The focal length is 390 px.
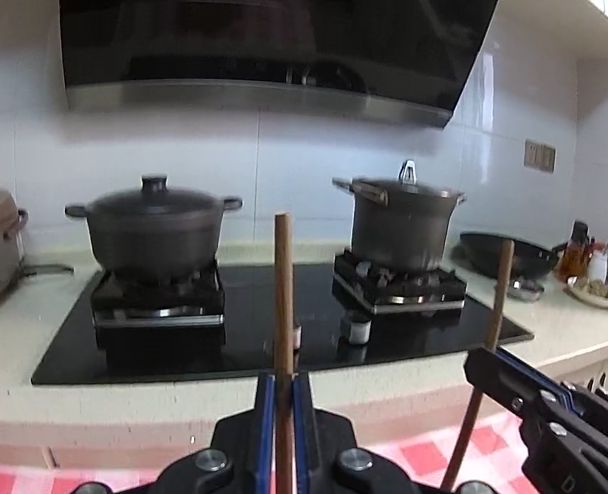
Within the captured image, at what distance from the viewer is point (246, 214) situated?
94.4 cm

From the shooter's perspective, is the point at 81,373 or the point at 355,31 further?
the point at 355,31

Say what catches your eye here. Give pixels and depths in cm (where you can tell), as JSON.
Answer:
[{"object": "wok", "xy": [529, 259], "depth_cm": 91.9}, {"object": "brown wooden chopstick", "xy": [284, 315]}]

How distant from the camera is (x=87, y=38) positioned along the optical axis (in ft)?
1.924

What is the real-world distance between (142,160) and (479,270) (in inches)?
35.23

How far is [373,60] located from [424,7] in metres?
0.171

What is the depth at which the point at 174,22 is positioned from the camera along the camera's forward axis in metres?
0.623

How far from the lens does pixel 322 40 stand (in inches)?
28.49

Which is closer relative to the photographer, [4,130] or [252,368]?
[252,368]

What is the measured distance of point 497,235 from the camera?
112.9 cm

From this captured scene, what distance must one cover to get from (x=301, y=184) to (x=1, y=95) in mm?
803

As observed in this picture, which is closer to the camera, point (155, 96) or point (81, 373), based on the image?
point (81, 373)

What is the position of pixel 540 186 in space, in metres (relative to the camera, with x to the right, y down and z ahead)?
(0.845, -0.236, 1.202)

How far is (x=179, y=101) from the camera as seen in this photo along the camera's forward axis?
748 mm

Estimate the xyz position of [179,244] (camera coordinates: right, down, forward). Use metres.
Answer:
(-0.185, -0.005, 0.558)

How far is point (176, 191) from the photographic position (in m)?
0.603

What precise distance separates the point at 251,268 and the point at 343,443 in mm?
783

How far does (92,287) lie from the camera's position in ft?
2.245
